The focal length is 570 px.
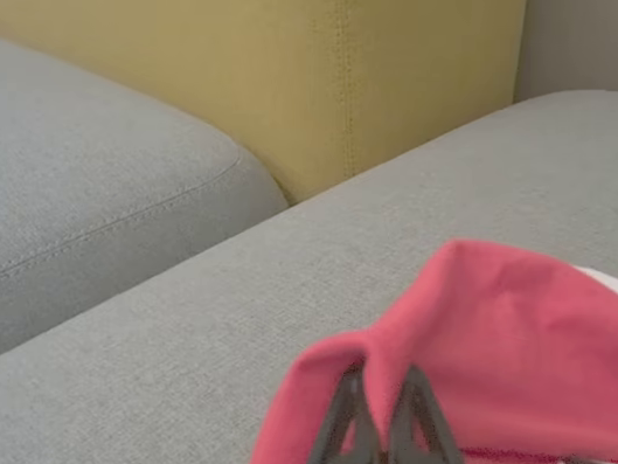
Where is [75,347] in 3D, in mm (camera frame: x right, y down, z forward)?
(-113, 57, 287)

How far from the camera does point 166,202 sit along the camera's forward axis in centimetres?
50.8

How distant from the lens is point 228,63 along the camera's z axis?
621 mm

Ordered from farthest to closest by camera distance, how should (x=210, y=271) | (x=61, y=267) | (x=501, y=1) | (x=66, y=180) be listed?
(x=501, y=1), (x=66, y=180), (x=61, y=267), (x=210, y=271)

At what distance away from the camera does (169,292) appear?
32.0 cm

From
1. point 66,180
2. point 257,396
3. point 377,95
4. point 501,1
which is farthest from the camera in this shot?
point 501,1

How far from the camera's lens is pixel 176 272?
0.343 m

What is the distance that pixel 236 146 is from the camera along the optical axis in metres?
0.590

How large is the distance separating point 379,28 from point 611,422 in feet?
1.525

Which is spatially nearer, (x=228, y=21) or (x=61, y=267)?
(x=61, y=267)

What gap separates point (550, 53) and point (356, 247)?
48.7 centimetres

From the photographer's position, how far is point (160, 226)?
1.639 ft

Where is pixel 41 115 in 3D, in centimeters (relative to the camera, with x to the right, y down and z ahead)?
(-25.8, -11.0, 61.4)

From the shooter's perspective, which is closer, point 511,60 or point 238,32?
point 238,32

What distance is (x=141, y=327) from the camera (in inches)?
11.50

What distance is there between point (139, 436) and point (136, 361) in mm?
50

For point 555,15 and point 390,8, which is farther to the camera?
point 555,15

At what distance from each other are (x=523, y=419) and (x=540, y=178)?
0.306m

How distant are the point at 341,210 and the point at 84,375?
0.607 ft

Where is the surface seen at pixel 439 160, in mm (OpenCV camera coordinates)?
(98, -53, 434)

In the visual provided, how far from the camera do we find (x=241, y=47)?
59.6cm

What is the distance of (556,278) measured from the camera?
0.130 m

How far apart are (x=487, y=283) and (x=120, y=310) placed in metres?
0.234
